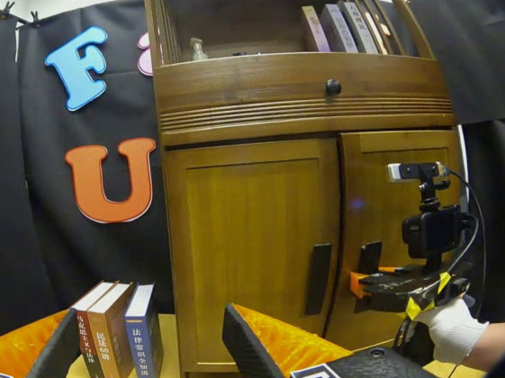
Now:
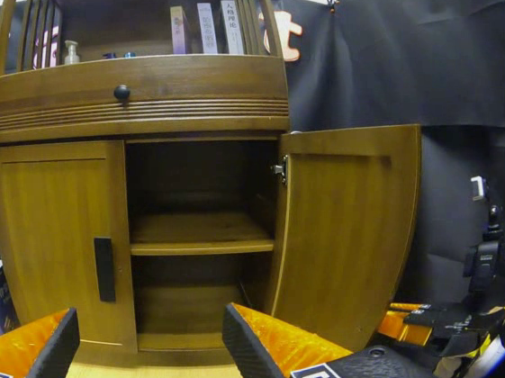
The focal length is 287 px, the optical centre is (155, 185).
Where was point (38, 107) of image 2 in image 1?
[230, 101]
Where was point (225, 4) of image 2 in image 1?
[348, 5]
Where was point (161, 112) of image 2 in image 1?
[362, 109]
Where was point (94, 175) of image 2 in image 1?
[306, 177]
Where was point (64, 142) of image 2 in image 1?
[270, 141]
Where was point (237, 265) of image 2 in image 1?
hidden
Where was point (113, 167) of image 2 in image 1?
[327, 168]
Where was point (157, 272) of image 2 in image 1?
hidden
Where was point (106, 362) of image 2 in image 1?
out of view
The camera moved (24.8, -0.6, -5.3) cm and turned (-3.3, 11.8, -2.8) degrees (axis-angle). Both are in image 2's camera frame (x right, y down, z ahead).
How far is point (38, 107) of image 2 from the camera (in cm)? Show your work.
Same point in image 1: (230, 101)
Lens distortion: too large to triangulate
Depth by eye ≈ 47.1 cm
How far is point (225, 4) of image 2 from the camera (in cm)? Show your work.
Same point in image 1: (348, 5)
Lens distortion: too large to triangulate
Depth by eye ≈ 61.0 cm
